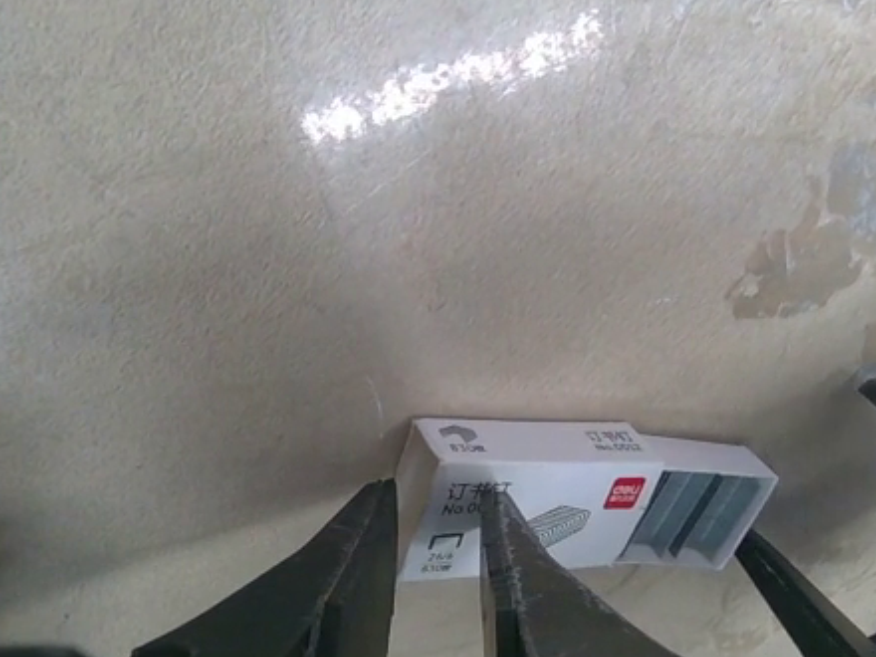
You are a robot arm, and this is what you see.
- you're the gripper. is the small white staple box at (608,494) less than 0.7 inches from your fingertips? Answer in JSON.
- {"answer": false}
